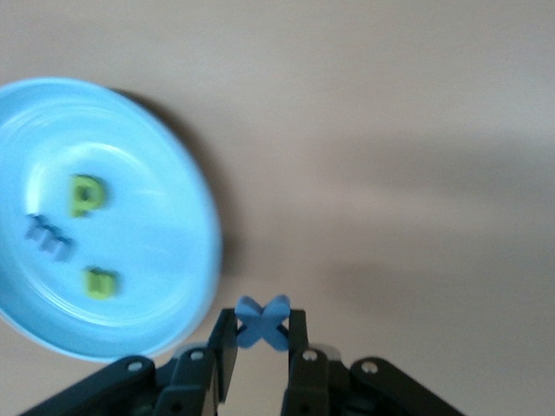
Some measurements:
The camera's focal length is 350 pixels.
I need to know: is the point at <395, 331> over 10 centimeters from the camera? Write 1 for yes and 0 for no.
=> 1
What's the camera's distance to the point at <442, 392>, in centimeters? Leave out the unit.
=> 24.5
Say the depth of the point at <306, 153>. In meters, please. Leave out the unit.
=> 0.219
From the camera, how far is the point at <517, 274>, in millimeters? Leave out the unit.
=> 216
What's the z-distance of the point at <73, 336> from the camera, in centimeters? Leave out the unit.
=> 26.6
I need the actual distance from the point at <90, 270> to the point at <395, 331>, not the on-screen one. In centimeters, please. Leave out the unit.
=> 22.6
